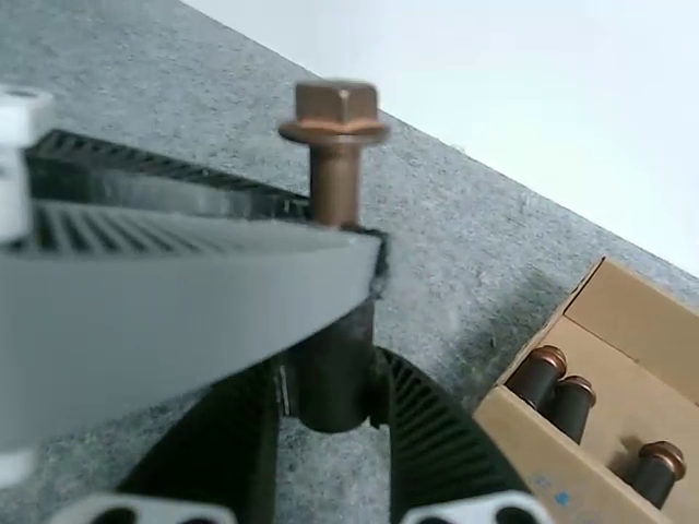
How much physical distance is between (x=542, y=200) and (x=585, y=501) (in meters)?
0.30

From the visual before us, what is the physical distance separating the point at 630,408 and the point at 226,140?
1.067 ft

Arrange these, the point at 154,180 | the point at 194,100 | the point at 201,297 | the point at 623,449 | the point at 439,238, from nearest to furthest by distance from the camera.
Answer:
the point at 201,297, the point at 154,180, the point at 623,449, the point at 439,238, the point at 194,100

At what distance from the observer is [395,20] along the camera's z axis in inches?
17.74

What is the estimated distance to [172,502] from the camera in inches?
2.81

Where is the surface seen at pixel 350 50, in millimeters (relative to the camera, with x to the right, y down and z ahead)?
(-13, -209, 488)

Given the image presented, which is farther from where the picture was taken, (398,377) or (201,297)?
(398,377)

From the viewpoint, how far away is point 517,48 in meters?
0.41

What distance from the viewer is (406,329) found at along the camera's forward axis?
27.8 centimetres

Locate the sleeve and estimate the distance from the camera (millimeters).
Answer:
(333, 349), 107 millimeters

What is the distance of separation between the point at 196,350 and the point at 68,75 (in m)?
0.42

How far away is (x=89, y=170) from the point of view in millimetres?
89

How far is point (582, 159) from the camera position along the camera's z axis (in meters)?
0.42

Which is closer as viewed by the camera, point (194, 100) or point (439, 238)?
point (439, 238)

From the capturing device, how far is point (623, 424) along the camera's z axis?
267 mm

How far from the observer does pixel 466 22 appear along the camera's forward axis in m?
0.42

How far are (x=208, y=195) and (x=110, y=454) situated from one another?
14.2 centimetres

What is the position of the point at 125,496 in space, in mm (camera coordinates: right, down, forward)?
(-34, 34, 71)
